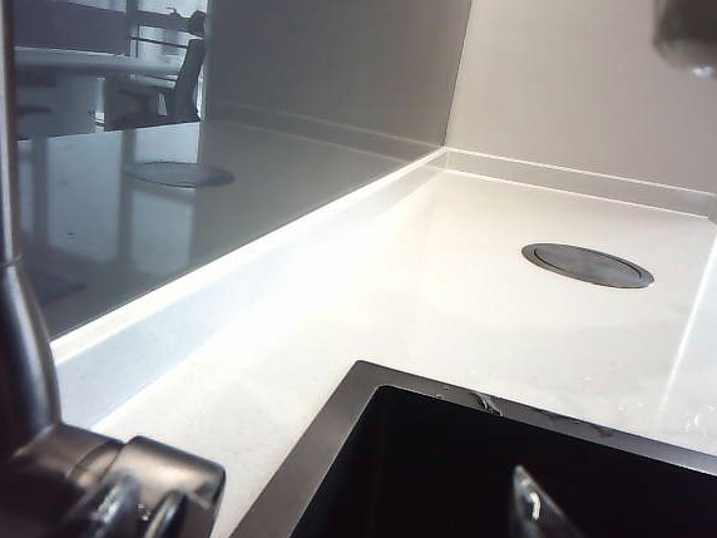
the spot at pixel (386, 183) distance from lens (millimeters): 853
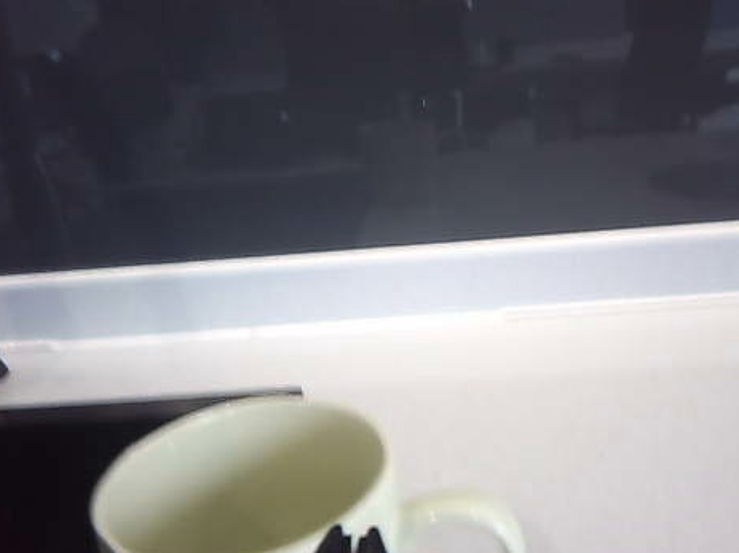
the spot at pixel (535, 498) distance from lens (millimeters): 340
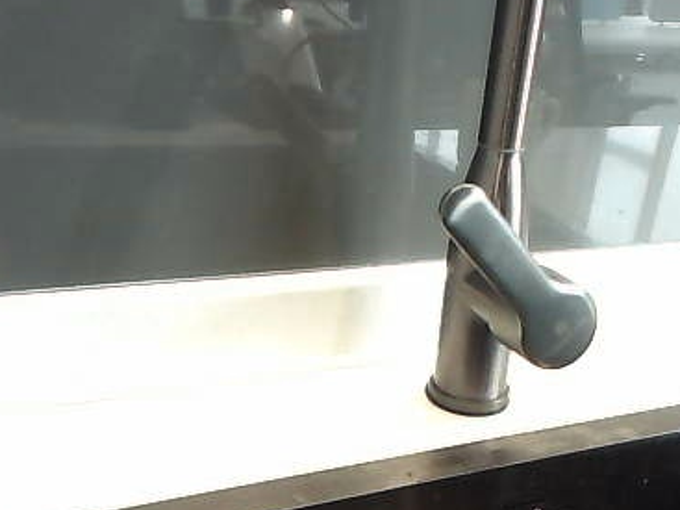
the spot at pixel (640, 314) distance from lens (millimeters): 580
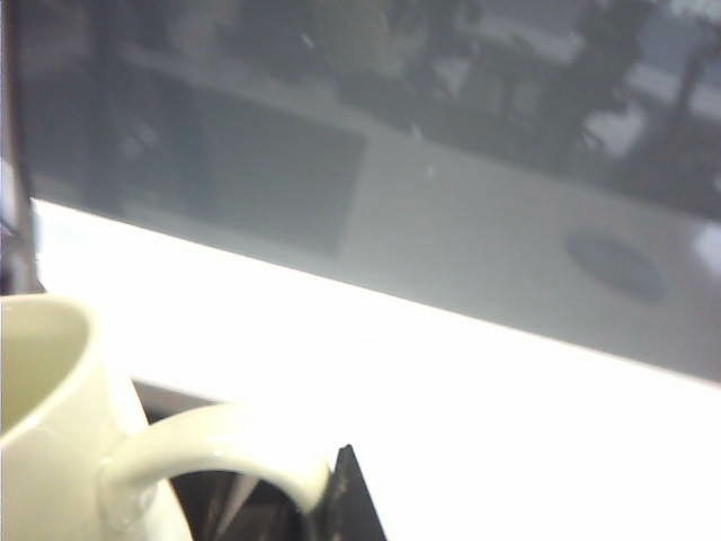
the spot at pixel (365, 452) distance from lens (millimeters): 409
